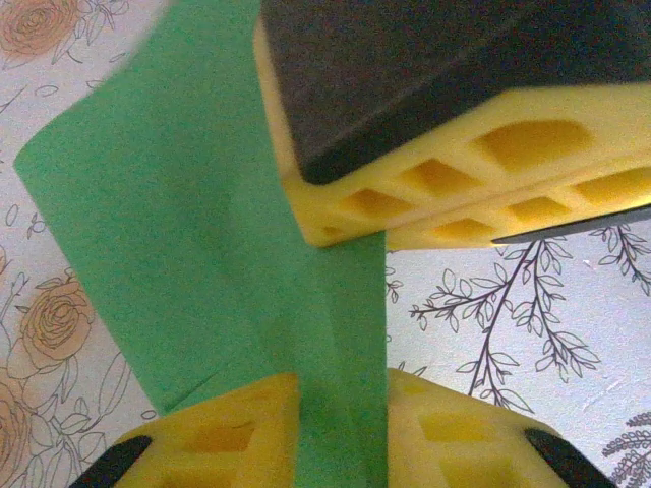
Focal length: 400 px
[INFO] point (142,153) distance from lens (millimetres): 138
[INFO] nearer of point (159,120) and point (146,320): point (146,320)
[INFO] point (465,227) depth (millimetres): 70
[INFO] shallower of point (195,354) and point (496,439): point (496,439)
